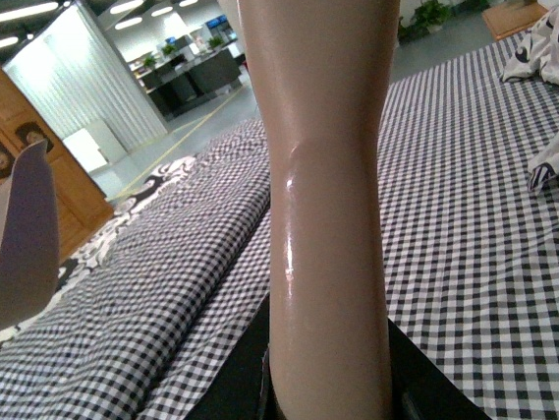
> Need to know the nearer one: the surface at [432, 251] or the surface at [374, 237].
The surface at [374, 237].
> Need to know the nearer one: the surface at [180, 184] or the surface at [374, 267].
The surface at [374, 267].
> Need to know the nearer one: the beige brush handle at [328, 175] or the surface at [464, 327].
The beige brush handle at [328, 175].
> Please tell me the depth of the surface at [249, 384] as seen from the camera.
Approximately 6.8 cm.
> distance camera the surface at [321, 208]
Approximately 7.5 cm.
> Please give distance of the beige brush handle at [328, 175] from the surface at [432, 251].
Approximately 63.8 cm.
